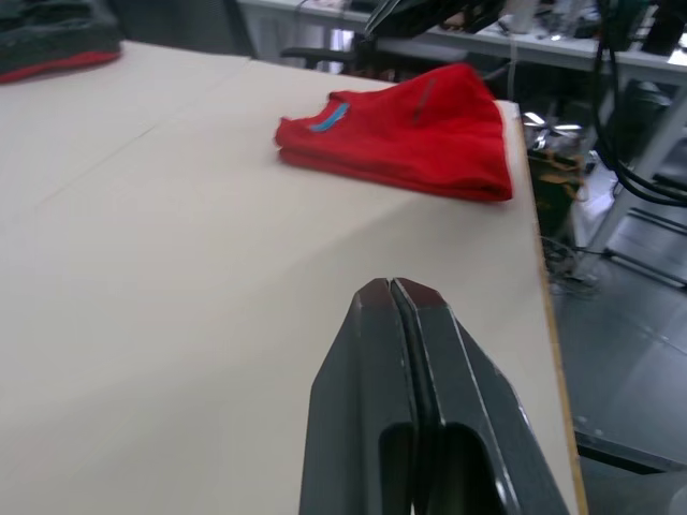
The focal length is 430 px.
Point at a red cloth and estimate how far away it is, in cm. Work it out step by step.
Location: (425, 134)
Endpoints: (277, 132), (501, 132)
Span in the image = 501 - 277 = 224 px
Actual span ~ 23.5 cm
Distance from the camera = focal length * actual span / span in the image = 430 * 23.5 / 224 = 45.1 cm
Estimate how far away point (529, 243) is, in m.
0.33
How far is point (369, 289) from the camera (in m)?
0.09
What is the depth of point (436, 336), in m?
0.07
